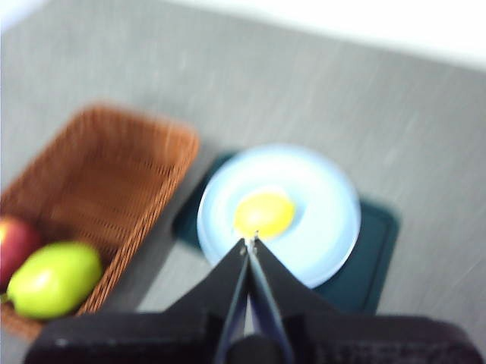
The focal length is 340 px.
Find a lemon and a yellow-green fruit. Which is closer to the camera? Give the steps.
Lemon: pixel (266, 212), depth ~ 39.6 cm
Yellow-green fruit: pixel (59, 274), depth ~ 34.4 cm
Comparison: 34.4 < 39.6
Closer: yellow-green fruit
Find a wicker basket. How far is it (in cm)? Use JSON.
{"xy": [99, 187], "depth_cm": 48.5}
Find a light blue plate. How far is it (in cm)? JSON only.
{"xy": [316, 244], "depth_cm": 42.3}
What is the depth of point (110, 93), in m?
0.612
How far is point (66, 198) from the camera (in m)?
0.476
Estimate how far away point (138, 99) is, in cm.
60.1
